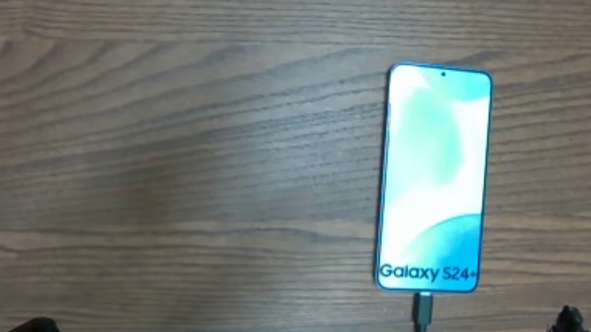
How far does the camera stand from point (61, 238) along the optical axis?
1.082 ft

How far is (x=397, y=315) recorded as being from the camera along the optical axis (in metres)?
0.35

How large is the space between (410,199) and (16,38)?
0.919 feet

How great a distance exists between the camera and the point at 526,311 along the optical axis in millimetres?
366

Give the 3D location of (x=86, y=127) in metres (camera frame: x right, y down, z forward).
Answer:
(-0.136, -0.025, 0.332)

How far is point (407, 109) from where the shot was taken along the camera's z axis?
34.8cm

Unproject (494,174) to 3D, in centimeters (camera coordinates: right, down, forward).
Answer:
(14.5, 0.6, 36.3)

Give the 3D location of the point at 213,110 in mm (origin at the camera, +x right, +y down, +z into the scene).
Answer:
(-55, -37, 341)

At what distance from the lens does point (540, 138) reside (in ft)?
1.21

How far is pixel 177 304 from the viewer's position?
338 mm

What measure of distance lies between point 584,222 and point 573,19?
0.15 metres

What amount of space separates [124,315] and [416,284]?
0.20 meters

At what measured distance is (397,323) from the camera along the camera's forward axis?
355 millimetres

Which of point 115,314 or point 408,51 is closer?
point 115,314

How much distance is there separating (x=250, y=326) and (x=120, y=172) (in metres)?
0.14

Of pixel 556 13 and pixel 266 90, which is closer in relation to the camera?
pixel 266 90

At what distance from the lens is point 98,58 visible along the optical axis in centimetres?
33.3

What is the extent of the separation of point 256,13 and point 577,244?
290 millimetres

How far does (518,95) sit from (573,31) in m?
0.07

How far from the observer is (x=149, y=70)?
336 mm
